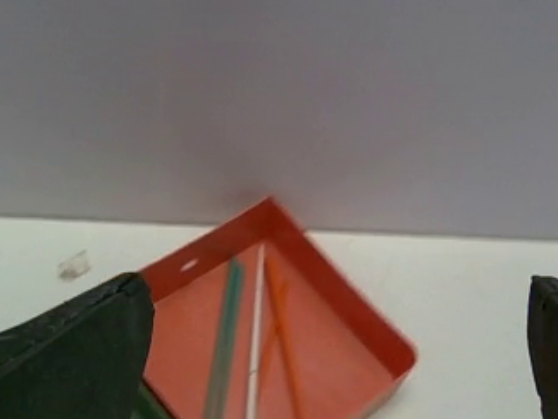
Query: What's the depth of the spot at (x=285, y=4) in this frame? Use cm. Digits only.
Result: 47.0
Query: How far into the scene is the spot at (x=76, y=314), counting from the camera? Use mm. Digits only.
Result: 120
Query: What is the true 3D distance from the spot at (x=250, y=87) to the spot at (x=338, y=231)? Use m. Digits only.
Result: 0.207
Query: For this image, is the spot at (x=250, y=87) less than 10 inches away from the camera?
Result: no
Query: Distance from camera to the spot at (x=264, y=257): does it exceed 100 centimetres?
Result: no
